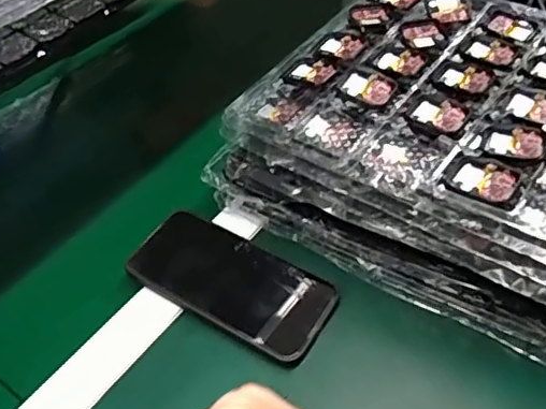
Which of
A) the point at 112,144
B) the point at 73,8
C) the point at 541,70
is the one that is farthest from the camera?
the point at 112,144

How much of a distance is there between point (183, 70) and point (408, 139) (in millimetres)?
1237

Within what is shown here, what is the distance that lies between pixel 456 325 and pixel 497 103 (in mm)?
171

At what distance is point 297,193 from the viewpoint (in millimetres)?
480

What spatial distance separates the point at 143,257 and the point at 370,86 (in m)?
0.23

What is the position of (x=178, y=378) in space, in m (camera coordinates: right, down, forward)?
(-0.070, 0.129, 0.454)

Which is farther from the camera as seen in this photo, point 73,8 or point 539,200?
point 73,8

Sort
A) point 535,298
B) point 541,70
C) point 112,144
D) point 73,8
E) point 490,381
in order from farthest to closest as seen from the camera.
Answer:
point 112,144
point 73,8
point 541,70
point 490,381
point 535,298

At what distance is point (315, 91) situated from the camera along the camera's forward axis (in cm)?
49.7

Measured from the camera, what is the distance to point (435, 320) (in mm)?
466

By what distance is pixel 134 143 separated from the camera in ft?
4.89

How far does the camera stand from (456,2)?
0.56m

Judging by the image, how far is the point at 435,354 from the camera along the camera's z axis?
459 millimetres

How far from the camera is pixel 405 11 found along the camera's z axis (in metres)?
0.57

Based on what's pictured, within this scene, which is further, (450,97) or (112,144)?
(112,144)

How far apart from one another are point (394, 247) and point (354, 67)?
15.4 centimetres

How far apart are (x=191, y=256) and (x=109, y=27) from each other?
43.7cm

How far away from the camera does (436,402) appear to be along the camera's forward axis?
44.8 cm

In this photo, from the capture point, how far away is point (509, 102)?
0.47 metres

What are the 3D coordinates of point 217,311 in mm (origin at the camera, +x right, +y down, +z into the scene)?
(-42, 80, 458)

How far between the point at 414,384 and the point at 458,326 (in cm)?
5.4

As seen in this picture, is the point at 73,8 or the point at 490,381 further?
the point at 73,8

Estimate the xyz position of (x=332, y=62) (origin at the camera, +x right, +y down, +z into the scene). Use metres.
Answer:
(0.050, -0.122, 0.519)
